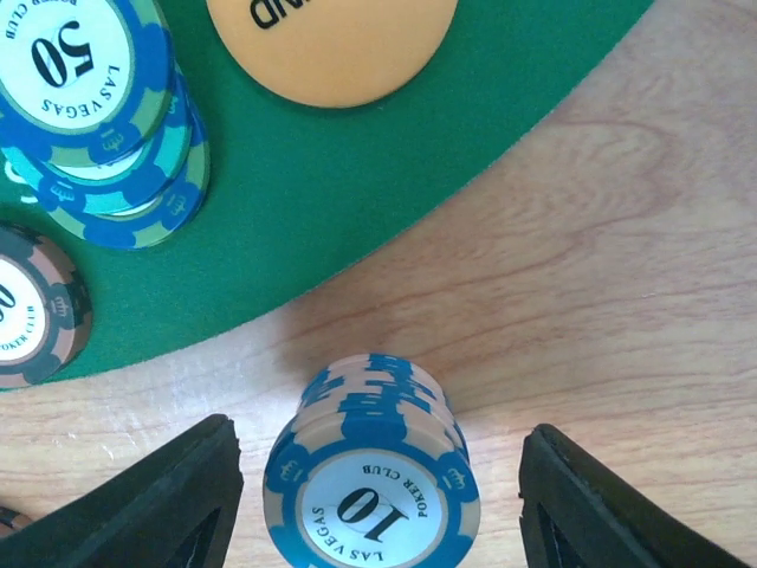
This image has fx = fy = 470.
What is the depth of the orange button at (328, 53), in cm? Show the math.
Real size ≈ 3.9 cm
Edge pixels: (232, 53), (433, 53)
Apparent size = 433 - 232 = 201 px
Distance from the camera = focal length · real size / apparent size = 470 · 3.9 / 201 = 9.1 cm
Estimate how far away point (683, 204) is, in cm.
10.0
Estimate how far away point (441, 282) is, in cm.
10.7
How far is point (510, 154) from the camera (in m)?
0.099
